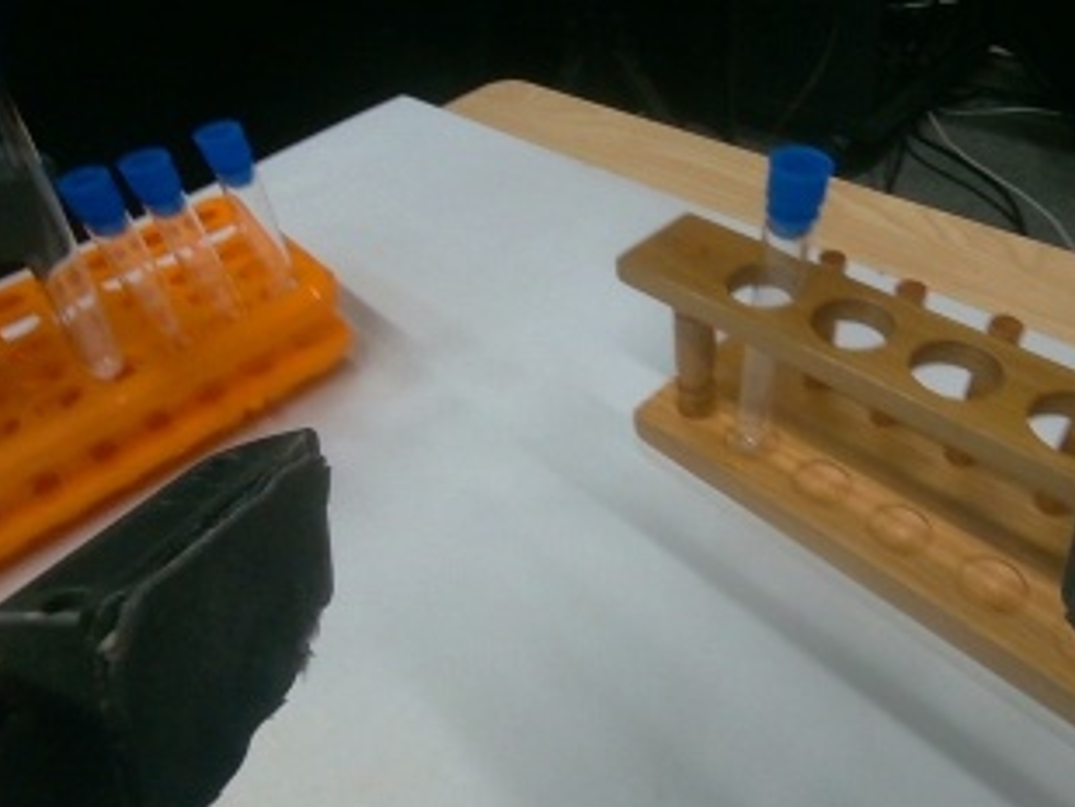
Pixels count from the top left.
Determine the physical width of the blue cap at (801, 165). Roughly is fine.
~14 mm
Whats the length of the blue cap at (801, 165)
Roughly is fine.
~22 mm
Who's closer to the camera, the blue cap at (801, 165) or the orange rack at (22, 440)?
The blue cap
